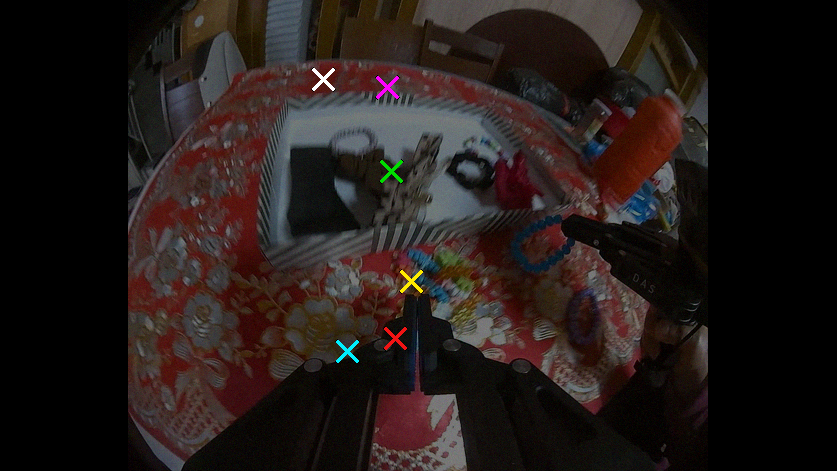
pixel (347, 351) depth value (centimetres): 13.2
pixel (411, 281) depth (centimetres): 17.0
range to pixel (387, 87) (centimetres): 36.1
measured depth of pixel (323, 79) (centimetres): 34.0
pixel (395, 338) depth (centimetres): 8.6
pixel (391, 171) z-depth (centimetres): 20.7
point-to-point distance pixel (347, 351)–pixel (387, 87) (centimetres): 44.6
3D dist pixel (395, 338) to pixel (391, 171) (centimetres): 16.3
